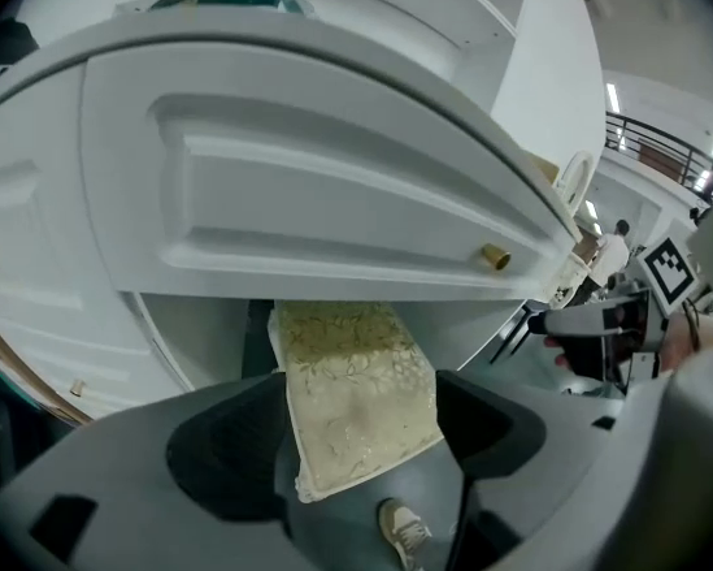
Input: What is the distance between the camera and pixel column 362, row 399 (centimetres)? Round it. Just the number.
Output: 25
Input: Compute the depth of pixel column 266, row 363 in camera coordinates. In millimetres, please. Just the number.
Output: 710
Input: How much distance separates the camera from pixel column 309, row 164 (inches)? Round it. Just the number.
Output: 3
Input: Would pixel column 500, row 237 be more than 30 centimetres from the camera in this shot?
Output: No.
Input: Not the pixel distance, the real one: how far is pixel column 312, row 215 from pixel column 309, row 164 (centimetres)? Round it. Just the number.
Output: 3
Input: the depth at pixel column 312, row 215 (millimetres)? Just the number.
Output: 104
